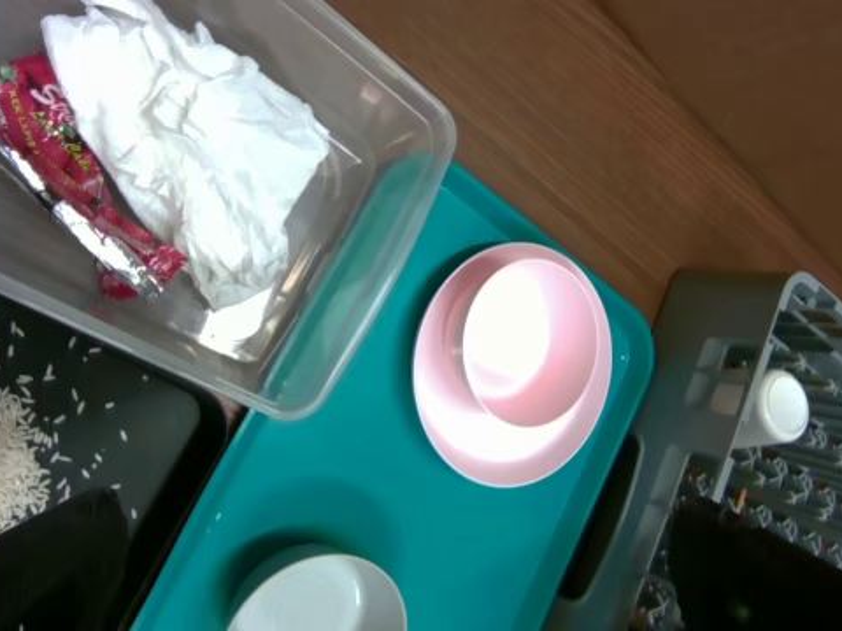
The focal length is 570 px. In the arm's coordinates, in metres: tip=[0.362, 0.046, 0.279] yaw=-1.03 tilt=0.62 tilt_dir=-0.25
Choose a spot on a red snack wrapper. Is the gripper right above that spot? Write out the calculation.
Red snack wrapper: at (9, 93)
Spot straight below the gripper: (205, 366)
Gap right in the picture: about -0.088 m
Gap up in the picture: about 0.132 m
Picture right, in the arm's axes = (cos(yaw), sin(yaw)) = (cos(-1.03), sin(-1.03)) = (0.515, -0.857)
Picture up, in the arm's axes = (-sin(yaw), cos(yaw)) = (0.857, 0.515)
Move = gap right * picture right + gap up * picture up = -0.088 * (0.515, -0.857) + 0.132 * (0.857, 0.515) = (0.068, 0.143) m
Target = tip + move = (0.362, 0.046) + (0.068, 0.143) = (0.430, 0.189) m
Length of the move = sqrt(0.068^2 + 0.143^2) = 0.158 m
Lined up (within 0.02 m)? 0.158 >= 0.02, so no
